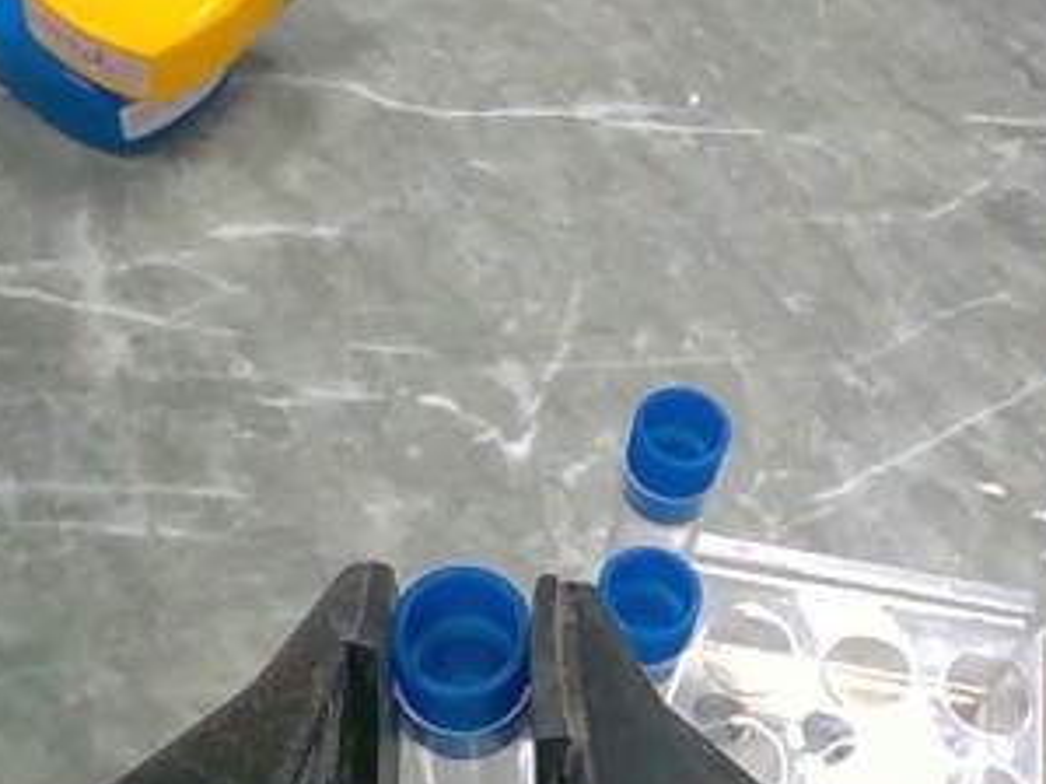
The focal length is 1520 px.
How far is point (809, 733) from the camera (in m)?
0.268
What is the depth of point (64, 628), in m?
0.270
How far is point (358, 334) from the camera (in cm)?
30.9
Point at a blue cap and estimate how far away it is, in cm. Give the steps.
Location: (460, 610)
Edges: (460, 568), (460, 757)
Size in the image = 757 - 568 = 189 px
Real size ≈ 1.7 cm
Depth = focal length * real size / size in the image = 1520 * 1.7 / 189 = 13.7 cm
